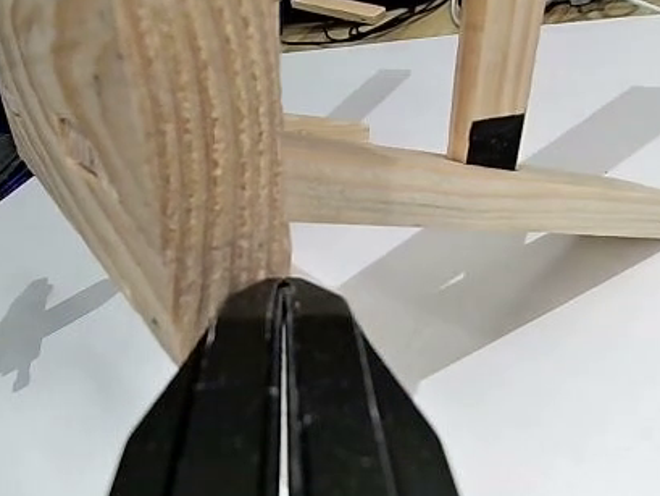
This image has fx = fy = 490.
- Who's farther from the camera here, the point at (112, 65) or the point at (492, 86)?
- The point at (492, 86).
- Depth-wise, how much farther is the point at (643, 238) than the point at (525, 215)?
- About 59 millimeters.
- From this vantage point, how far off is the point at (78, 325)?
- About 354 millimeters.
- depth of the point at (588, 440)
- About 186 millimeters.
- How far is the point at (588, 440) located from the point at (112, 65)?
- About 195 millimeters.
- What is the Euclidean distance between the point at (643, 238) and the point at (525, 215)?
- About 95 millimeters.
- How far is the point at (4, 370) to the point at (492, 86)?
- About 378 millimeters.
